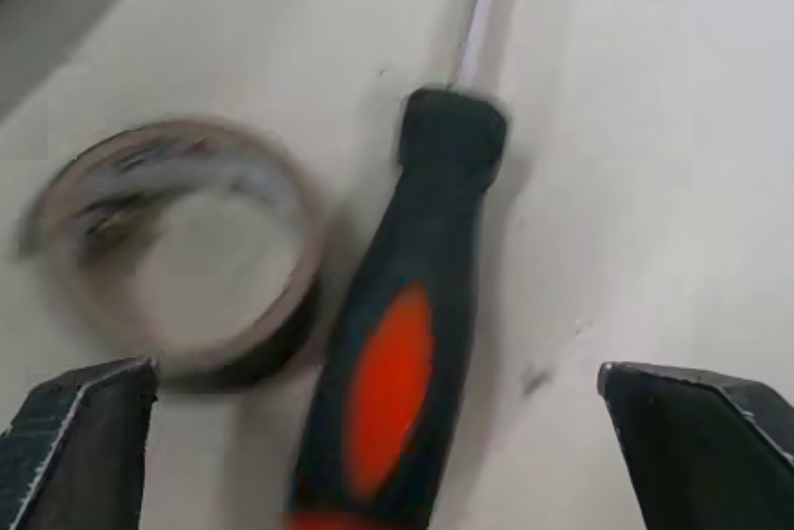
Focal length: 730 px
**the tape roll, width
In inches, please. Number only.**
2.3

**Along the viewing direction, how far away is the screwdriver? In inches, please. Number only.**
4.8

